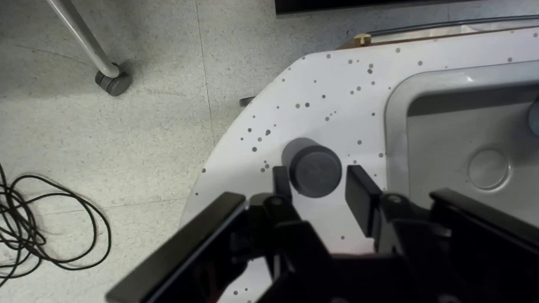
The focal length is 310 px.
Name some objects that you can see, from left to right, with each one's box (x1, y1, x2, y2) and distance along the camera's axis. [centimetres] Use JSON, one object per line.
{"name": "black cable", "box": [0, 164, 112, 287], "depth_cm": 77.7}
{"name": "black caster wheel", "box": [95, 63, 132, 96], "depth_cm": 68.6}
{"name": "dark gray cylinder", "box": [282, 138, 342, 198], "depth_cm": 15.8}
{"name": "gray plastic sink", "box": [385, 61, 539, 226], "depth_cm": 28.4}

